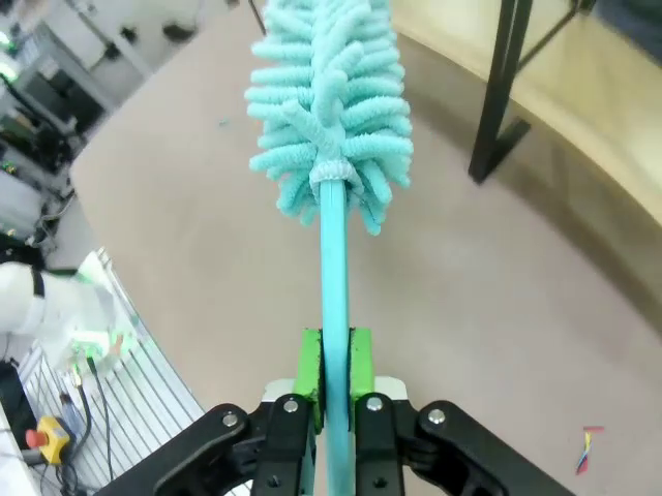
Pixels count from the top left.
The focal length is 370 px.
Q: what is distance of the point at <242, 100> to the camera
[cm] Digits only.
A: 54.0
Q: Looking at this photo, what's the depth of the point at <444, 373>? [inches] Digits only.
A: 14.7
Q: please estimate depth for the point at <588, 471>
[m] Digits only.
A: 0.299
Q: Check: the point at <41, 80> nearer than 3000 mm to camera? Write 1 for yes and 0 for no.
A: 1
